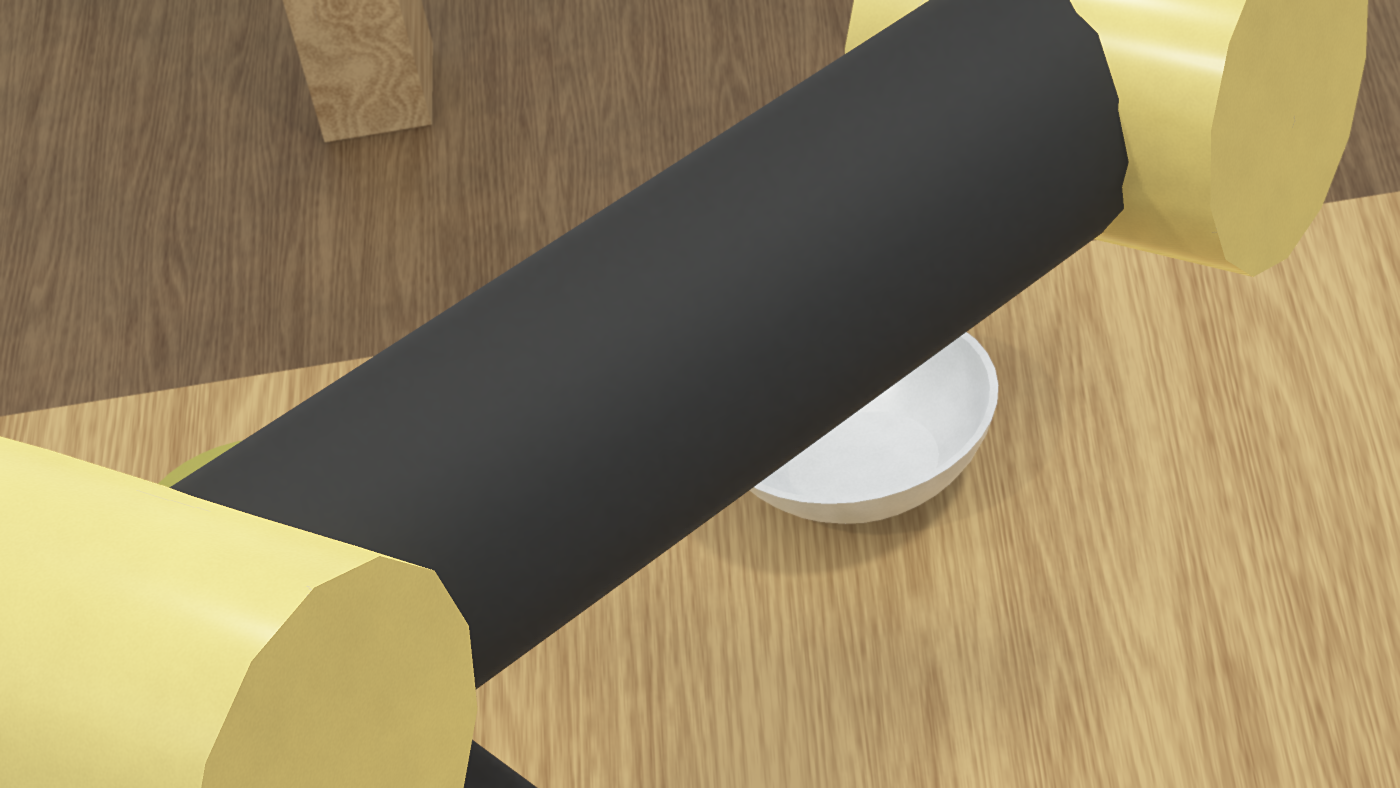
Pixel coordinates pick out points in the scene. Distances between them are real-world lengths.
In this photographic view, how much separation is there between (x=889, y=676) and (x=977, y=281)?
0.428 m

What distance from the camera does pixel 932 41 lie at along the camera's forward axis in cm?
95.1

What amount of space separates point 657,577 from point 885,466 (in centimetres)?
9.5

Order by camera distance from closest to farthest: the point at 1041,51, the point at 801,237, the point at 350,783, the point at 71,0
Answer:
1. the point at 350,783
2. the point at 801,237
3. the point at 1041,51
4. the point at 71,0

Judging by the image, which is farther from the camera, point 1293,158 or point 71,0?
point 71,0

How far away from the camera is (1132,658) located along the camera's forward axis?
132.9cm

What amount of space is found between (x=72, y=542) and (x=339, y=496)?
0.199ft

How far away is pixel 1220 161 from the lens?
0.958 meters

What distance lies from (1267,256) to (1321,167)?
3.5 cm

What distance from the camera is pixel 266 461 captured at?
2.699ft

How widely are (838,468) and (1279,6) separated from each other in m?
0.481

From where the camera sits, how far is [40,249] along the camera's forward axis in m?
2.659

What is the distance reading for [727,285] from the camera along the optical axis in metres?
0.880

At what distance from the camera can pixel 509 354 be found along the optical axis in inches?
33.49

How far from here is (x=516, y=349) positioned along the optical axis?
852 millimetres

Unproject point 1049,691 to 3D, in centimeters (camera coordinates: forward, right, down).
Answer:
(132.4, 12.1, 10.3)

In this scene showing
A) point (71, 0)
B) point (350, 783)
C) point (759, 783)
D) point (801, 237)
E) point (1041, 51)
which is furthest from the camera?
point (71, 0)

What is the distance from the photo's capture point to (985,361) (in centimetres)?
140.7

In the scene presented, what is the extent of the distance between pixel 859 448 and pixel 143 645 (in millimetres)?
690

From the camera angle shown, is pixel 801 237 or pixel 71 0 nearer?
pixel 801 237

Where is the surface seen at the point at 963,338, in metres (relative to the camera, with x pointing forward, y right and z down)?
(1.418, 0.098, -0.021)

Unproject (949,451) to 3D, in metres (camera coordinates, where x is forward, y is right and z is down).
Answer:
(1.414, 0.092, 0.021)

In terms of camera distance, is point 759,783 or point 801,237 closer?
point 801,237
